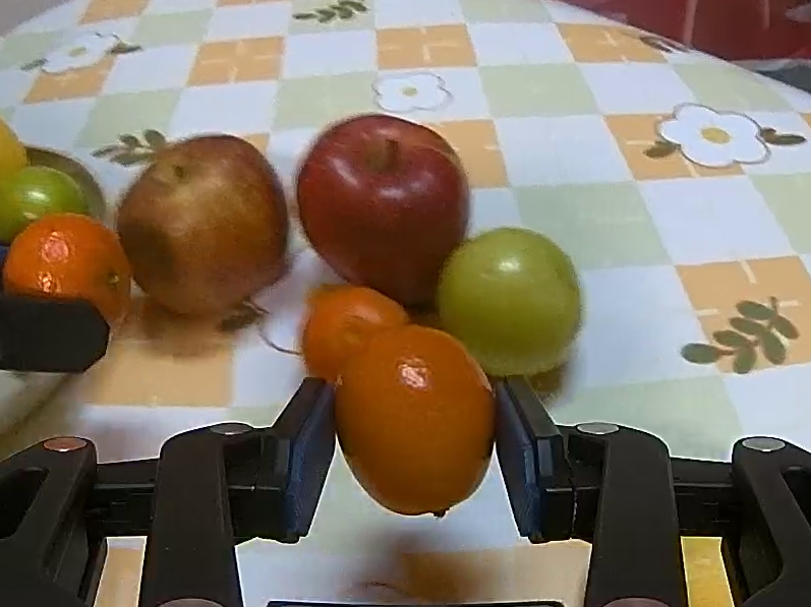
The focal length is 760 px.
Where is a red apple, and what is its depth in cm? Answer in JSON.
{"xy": [385, 201], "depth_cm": 24.4}
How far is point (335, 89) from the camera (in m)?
0.401
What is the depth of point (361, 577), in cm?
19.5
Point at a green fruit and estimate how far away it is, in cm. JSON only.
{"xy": [509, 289], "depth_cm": 22.5}
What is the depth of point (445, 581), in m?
0.193
